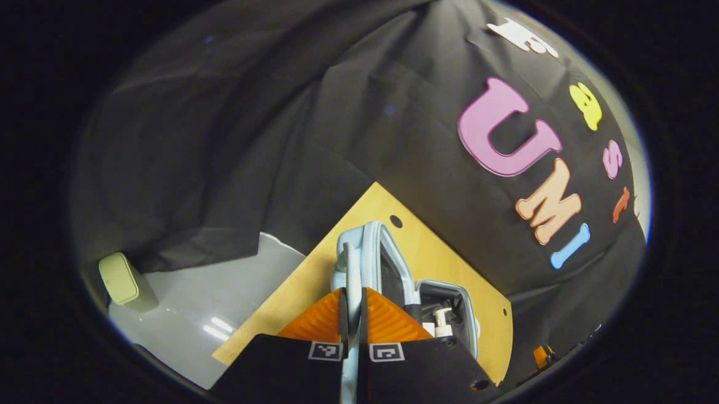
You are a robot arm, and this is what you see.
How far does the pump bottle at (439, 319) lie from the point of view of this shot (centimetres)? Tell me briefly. Estimated at 35.8cm.
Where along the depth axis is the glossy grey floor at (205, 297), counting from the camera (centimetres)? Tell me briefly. Around 47.8cm.
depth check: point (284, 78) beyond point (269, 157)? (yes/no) no
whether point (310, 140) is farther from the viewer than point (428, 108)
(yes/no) yes
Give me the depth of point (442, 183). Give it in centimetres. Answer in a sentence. The depth is 60.9cm.
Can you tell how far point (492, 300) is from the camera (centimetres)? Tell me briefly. Roughly 61.5cm from the viewpoint.
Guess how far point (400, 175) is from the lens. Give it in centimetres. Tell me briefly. Depth: 65.2cm.
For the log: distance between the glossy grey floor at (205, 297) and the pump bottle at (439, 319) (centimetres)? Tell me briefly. Just about 78.3cm.
